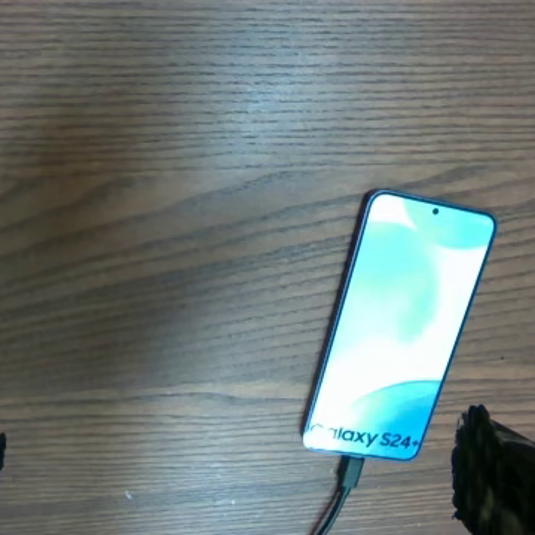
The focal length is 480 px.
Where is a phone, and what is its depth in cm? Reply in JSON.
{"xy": [421, 237], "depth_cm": 26.1}
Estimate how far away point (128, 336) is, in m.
0.27
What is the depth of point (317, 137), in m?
0.25
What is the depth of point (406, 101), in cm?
25.0
